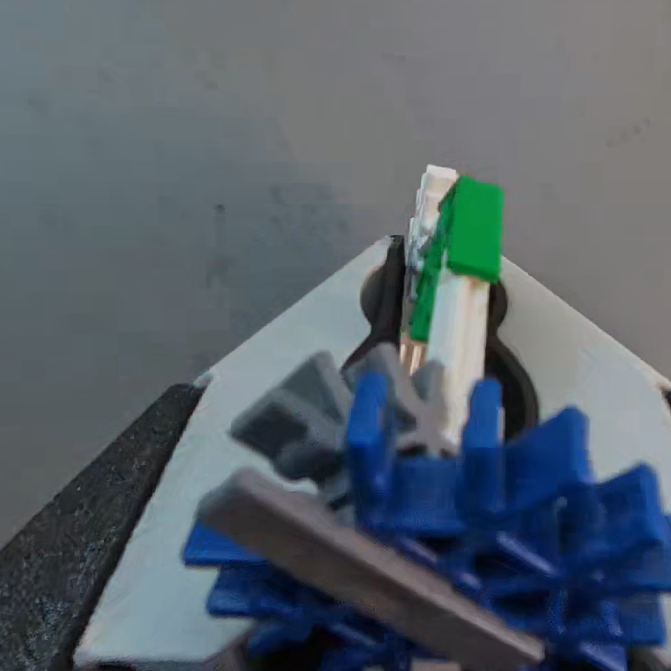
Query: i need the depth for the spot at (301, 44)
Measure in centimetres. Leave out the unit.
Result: 18.2
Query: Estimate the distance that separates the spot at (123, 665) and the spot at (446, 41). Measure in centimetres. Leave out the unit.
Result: 17.2
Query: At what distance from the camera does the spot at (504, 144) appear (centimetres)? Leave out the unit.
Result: 18.7
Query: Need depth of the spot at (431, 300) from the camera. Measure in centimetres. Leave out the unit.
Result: 10.2
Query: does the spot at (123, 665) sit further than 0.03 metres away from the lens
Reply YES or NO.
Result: YES
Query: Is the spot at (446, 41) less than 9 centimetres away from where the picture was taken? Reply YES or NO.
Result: NO
